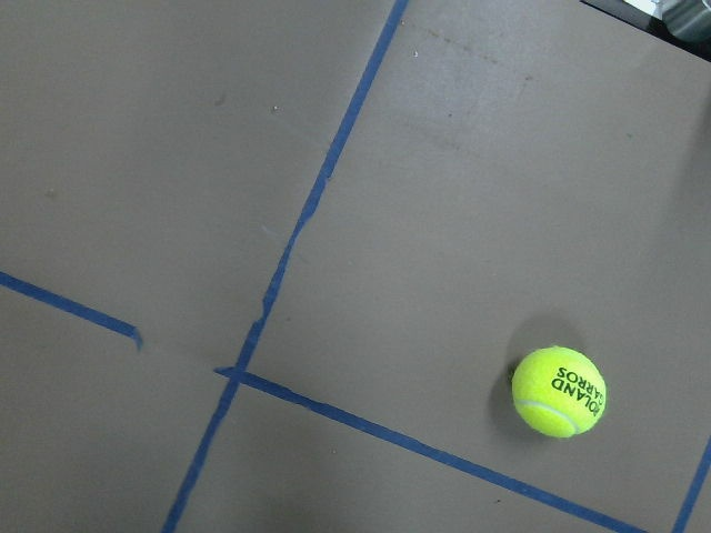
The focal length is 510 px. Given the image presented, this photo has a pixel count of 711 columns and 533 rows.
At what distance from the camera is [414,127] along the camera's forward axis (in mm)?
427

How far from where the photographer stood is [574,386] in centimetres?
37.1

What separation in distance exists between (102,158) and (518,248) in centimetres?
34.8

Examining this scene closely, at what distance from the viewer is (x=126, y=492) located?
41.1 centimetres

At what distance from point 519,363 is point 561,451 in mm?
83

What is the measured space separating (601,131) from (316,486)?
1.254 feet

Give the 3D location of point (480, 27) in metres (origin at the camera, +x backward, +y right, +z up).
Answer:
(-0.431, 0.104, 0.200)

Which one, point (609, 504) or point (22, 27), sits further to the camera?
point (609, 504)

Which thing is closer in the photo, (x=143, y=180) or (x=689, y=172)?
(x=143, y=180)

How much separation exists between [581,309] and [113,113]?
0.418 metres

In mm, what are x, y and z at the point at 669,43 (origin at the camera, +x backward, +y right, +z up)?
(-442, 270, 191)

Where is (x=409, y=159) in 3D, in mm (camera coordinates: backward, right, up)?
(-427, 44, 88)

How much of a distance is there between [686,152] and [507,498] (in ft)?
1.091

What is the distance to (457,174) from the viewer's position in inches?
16.91

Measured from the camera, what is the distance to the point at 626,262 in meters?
0.438

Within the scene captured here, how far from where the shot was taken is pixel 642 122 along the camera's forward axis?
17.30 inches

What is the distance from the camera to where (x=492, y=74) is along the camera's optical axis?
16.98 inches

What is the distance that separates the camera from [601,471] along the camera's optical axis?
17.15 inches

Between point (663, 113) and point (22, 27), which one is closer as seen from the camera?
point (22, 27)

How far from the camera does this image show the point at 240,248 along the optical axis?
0.418 metres

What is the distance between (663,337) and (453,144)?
0.802 feet
